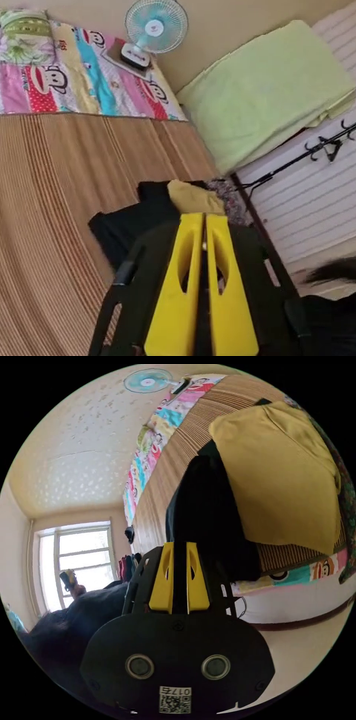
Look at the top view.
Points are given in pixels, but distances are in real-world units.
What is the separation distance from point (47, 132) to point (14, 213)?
35.1cm

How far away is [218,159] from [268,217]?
104.6 cm

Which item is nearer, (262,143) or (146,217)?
(146,217)

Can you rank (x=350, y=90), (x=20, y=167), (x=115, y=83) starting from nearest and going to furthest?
1. (x=20, y=167)
2. (x=115, y=83)
3. (x=350, y=90)

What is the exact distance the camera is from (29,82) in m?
0.84

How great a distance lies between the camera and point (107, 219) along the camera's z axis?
0.74 meters

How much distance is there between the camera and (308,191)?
235.1cm

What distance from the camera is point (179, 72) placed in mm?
2138

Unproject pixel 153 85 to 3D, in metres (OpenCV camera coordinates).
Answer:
(-0.172, -0.639, 1.496)

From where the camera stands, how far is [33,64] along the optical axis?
2.903 ft

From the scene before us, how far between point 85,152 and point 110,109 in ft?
1.07

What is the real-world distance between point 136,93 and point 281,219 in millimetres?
2258

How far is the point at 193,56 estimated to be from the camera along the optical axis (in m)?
2.02

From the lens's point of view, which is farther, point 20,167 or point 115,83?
point 115,83

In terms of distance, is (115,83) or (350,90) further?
(350,90)

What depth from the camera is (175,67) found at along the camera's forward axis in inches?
80.64

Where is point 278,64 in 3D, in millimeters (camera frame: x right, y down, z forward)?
(988, -1217, 2045)

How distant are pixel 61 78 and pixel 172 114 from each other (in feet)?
2.34

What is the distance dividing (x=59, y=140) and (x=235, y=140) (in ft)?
6.12

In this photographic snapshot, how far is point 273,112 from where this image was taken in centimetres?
213.7

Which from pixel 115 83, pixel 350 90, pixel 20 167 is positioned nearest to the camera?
pixel 20 167

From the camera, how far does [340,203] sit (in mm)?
2115

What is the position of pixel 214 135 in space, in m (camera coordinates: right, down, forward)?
(0.388, -0.465, 2.421)
